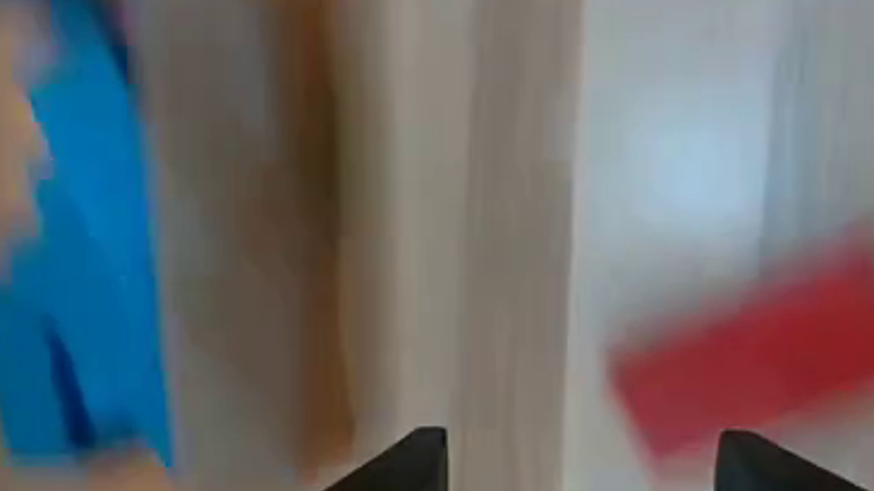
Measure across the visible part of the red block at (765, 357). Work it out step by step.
Real span ≈ 2.7 cm
Endpoints: (739, 301), (795, 420)
Apparent span = √((795 - 739)² + (420 - 301)²) = 132 px
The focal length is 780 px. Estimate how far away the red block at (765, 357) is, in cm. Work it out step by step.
Distance = focal length · real span / apparent span = 780 · 2.7 / 132 = 16.0 cm
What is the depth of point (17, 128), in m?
0.243
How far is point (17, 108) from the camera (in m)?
0.241
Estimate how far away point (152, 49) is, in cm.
17.9
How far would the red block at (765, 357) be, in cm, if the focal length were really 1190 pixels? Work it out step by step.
Distance = focal length · real span / apparent span = 1190 · 2.7 / 132 = 24.3 cm
